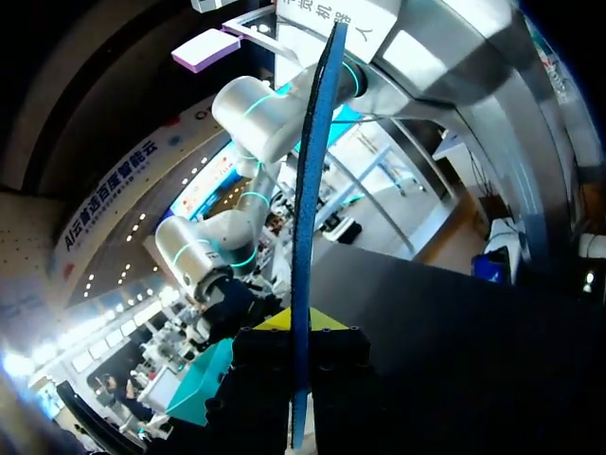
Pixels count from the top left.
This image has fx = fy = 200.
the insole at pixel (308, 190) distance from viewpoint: 7.1 cm
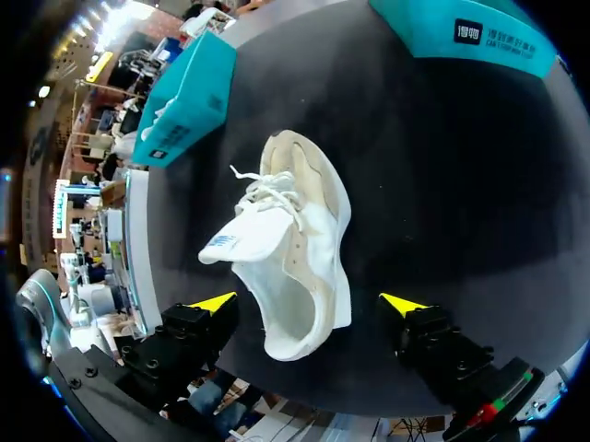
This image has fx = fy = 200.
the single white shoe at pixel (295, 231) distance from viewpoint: 18.1 cm
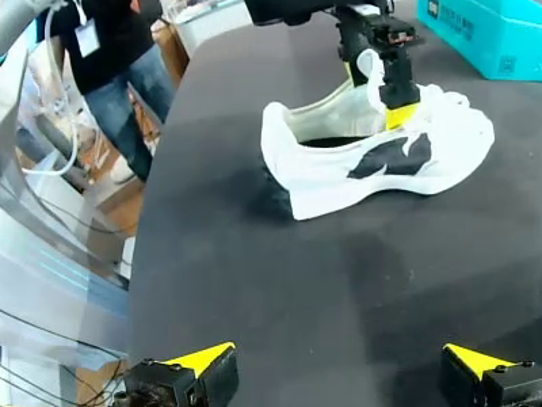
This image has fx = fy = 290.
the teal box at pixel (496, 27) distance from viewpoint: 30.9 cm
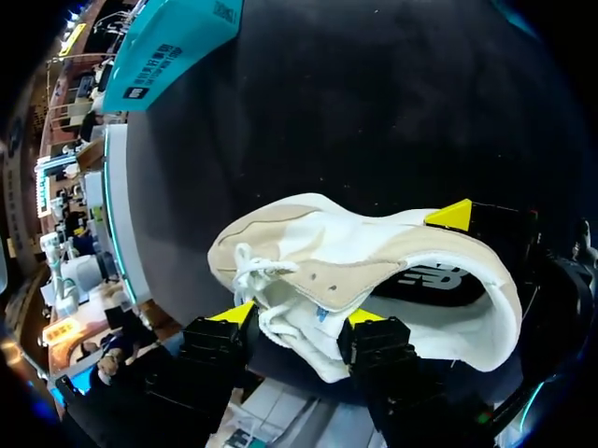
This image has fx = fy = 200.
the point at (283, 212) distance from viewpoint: 17.4 cm
